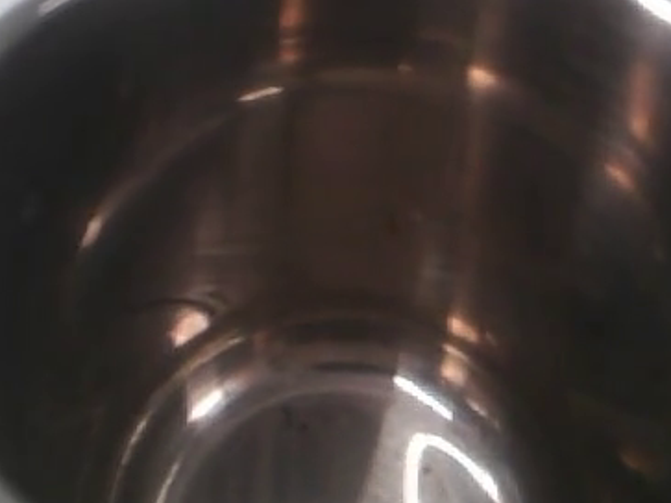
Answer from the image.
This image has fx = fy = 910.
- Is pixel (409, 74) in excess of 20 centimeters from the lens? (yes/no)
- No
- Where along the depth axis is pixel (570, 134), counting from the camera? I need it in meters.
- 0.113 meters
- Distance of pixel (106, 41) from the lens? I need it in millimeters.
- 99 millimeters
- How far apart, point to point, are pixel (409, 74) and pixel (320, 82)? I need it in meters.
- 0.012 meters
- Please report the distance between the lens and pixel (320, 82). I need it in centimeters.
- 11.7 centimeters
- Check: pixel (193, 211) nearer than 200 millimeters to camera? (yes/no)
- Yes
